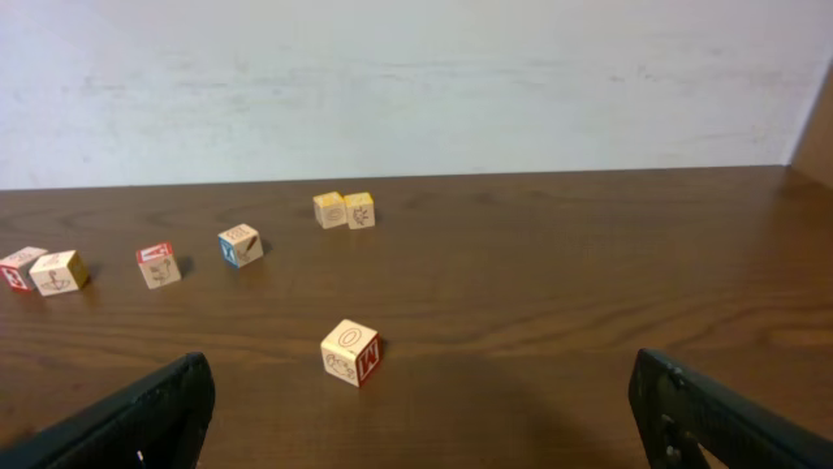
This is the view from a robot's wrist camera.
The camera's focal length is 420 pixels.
If the block at column 352, row 345 switched sides relative to the gripper, would it end up on the camera's left?

No.

Told to pick the object farther right in the photo, which should the robot choose: the block at column 352, row 345 or the end whitish-topped wooden letter cube at column 59, row 274?

The block.

Looking from the bottom of the picture upward, is the block at column 352, row 345 seen later than the end whitish-topped wooden letter cube at column 59, row 274?

No.

If the gripper swept sideways toward the end whitish-topped wooden letter cube at column 59, row 274, which of its sides, right or left, would the gripper reach first, as seen from the camera?

Right.

